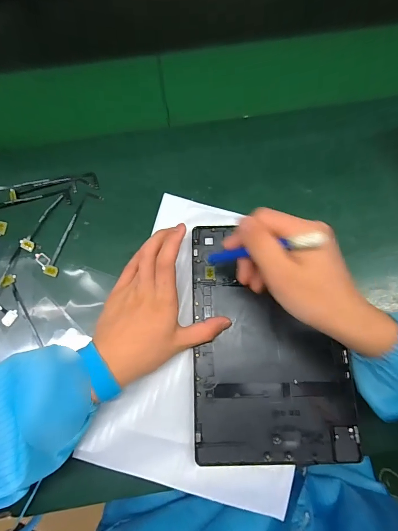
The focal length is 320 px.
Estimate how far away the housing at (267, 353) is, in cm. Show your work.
Endpoints: (233, 226), (233, 465)
Actual size ≈ 24.7 cm
Size in pixels = 465 - 226 = 239 px
Depth = focal length × actual size / size in pixels = 320 × 24.7 / 239 = 33.1 cm
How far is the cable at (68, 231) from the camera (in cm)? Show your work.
Endpoints: (94, 193), (47, 275)
Actual size ≈ 10.6 cm
Size in pixels = √((94 - 47)² + (275 - 193)²) = 95 px
Depth = focal length × actual size / size in pixels = 320 × 10.6 / 95 = 35.7 cm
